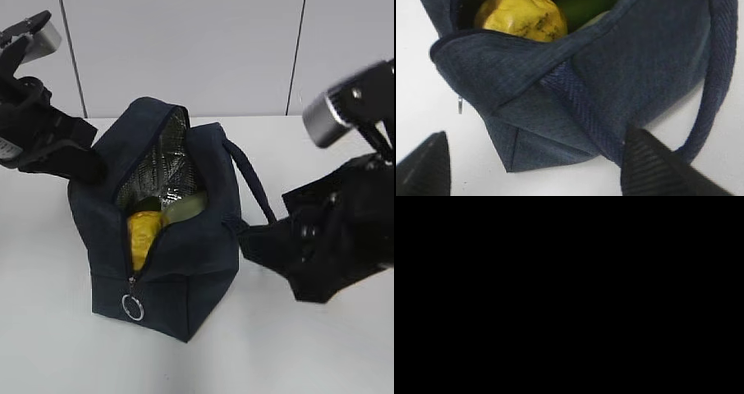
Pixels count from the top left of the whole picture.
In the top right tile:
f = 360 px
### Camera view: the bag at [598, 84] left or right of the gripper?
I'd say right.

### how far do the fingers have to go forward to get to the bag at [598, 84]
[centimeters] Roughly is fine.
About 7 cm.

